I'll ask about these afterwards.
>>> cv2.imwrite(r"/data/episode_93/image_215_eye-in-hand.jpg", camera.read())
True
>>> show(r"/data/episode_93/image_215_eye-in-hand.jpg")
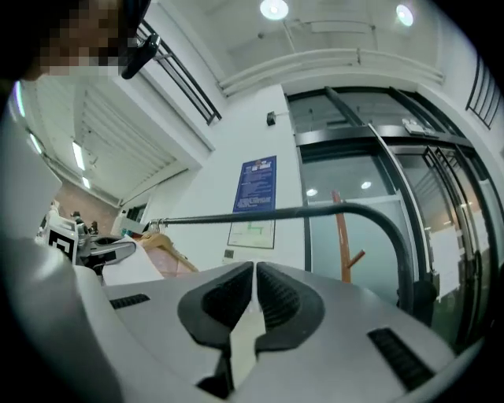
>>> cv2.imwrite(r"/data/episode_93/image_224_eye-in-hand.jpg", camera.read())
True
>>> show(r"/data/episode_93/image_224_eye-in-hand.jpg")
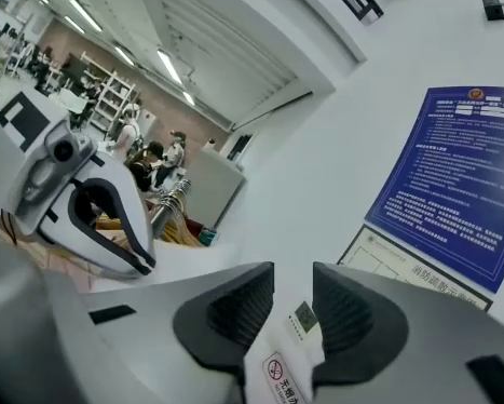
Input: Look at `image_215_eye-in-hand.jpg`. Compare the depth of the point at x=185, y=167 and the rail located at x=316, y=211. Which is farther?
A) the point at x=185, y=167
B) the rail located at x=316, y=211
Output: A)
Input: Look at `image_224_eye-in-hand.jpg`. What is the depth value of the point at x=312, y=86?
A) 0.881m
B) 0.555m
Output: A)
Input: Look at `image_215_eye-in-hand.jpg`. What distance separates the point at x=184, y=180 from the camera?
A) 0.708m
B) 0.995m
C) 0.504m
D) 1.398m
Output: D)
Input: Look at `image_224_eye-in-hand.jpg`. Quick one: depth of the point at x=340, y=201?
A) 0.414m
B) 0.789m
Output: A)
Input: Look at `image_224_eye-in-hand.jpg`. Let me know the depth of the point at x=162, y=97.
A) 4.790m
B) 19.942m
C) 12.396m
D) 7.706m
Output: A)
